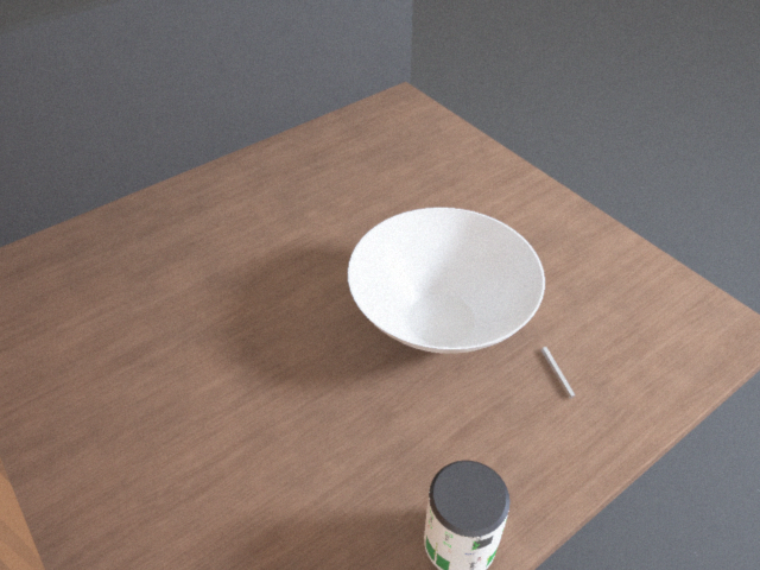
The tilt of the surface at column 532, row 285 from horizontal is 59 deg.
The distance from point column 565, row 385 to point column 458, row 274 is 0.209 m.
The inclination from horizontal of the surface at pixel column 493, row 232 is 61 deg.
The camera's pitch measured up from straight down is 43 deg.
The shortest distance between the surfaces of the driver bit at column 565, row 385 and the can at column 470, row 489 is 0.190 m.
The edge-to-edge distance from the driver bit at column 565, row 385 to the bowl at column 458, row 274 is 0.062 m.
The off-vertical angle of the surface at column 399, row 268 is 43 deg.
